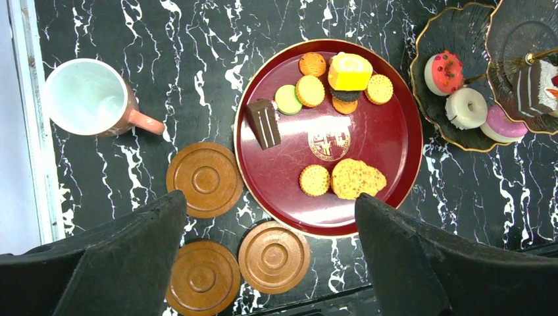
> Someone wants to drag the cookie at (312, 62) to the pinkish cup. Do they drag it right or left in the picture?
left
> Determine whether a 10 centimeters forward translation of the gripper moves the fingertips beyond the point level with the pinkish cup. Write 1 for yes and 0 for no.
0
